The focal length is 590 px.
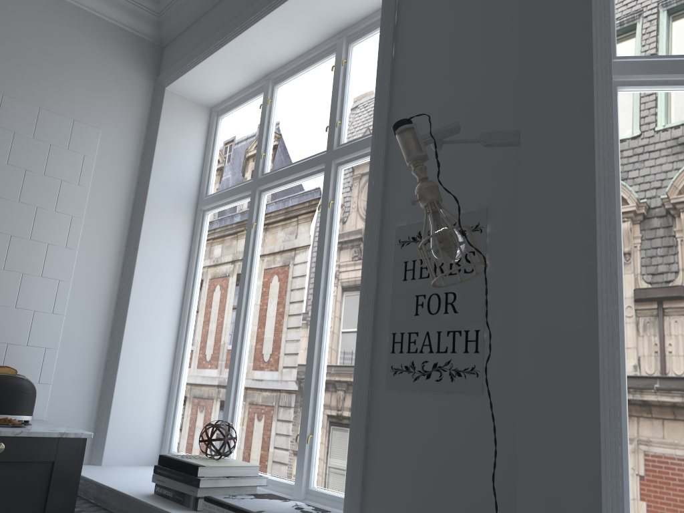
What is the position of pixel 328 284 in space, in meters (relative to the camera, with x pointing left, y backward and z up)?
(0.06, -2.41, -0.12)

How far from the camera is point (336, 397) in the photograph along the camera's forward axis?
7.39 ft

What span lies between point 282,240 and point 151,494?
1.19 metres

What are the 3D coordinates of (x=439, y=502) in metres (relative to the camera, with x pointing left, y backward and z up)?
(-0.23, -1.41, -0.58)

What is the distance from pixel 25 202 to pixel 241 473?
172 centimetres

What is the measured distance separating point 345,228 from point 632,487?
137 centimetres

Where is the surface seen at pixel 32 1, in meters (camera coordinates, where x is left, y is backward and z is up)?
(1.57, -3.00, 1.29)

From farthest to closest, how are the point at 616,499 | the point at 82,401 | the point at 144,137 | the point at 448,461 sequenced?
1. the point at 144,137
2. the point at 82,401
3. the point at 448,461
4. the point at 616,499

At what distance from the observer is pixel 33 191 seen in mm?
2895

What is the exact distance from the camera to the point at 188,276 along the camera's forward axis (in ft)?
10.8

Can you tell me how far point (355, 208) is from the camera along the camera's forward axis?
242 cm

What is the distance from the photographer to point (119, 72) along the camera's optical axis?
10.7 feet

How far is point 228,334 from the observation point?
293 centimetres

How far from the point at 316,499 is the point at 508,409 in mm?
1117

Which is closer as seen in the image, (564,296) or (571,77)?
(564,296)

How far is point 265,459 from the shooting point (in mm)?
2490

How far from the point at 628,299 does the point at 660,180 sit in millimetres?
363

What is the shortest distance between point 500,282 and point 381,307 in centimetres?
39

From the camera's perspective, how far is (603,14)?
1.55m

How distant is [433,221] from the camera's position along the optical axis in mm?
1294

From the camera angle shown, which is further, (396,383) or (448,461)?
(396,383)

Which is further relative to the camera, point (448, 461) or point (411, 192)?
point (411, 192)

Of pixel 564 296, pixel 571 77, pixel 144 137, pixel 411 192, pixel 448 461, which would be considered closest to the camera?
pixel 564 296
